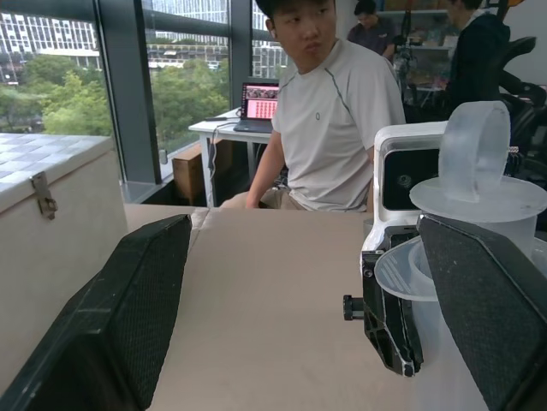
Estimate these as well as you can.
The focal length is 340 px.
> Camera-to-pixel column 305, row 81 range?
908 mm.
> Let me know the depth of the seated person seen at column 329, row 128.
895 mm.
> Depth of pixel column 398, row 134 from the viewer?
174 mm.
> Estimate the real-world distance between pixel column 387, row 258 and the seated person seen at column 329, row 128.
779 mm.
> Is pixel column 85, row 147 nearer than 200 mm to the camera or not?
No.
